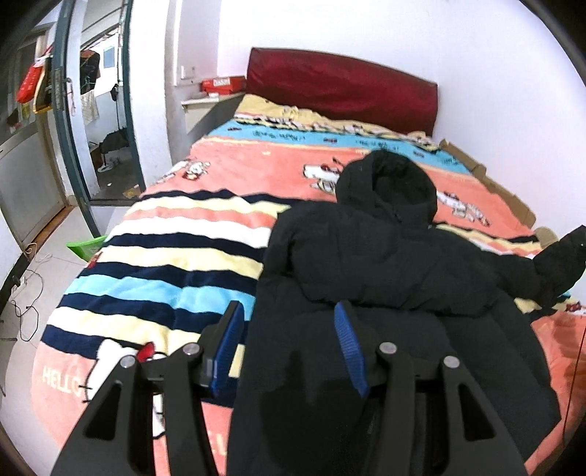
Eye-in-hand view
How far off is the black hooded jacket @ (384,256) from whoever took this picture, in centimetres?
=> It's about 29.7 cm away.
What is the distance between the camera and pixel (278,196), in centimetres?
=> It's 51.4 cm away.
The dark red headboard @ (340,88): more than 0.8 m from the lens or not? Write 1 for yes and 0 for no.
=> 1
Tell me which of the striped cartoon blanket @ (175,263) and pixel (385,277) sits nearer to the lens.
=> It's pixel (385,277).
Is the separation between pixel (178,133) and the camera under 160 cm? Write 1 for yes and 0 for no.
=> 1
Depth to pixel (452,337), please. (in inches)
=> Around 9.2 in.
